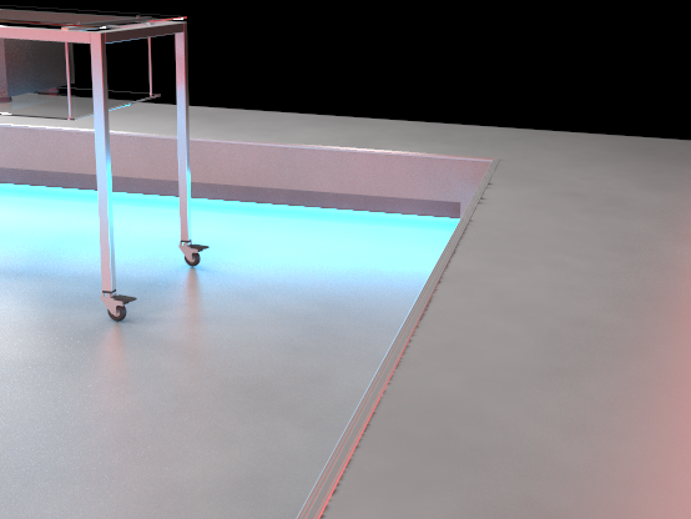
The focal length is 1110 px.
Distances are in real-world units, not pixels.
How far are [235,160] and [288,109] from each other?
2.64ft

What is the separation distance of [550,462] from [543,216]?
151 centimetres

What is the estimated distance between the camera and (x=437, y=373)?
1.72m

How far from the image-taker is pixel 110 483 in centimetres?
189

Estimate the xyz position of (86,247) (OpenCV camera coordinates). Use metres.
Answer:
(-0.77, -0.03, 3.40)

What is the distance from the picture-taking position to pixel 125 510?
70.8 inches

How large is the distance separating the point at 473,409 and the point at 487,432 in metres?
0.08

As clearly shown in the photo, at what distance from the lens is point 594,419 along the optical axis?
1.55 meters

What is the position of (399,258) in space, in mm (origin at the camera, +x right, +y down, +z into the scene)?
(166, -1, 3371)

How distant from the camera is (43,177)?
4.25 meters

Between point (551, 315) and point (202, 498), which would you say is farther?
point (551, 315)

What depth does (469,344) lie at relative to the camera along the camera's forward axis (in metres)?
1.85

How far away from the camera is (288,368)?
7.99 feet

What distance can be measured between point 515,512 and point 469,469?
122 millimetres

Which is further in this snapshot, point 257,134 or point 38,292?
point 257,134

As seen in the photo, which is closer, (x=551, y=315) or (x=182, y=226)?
(x=551, y=315)

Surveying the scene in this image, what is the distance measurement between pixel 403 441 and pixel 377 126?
2.95 m

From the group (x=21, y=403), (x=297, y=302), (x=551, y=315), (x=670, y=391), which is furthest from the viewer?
(x=297, y=302)

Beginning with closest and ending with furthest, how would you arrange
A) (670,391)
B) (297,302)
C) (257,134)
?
(670,391) → (297,302) → (257,134)

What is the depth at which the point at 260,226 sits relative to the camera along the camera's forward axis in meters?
3.73

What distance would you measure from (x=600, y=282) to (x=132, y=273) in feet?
4.67

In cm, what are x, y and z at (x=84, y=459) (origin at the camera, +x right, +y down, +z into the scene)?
(-46, 35, 198)

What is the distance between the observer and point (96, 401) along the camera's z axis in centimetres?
224
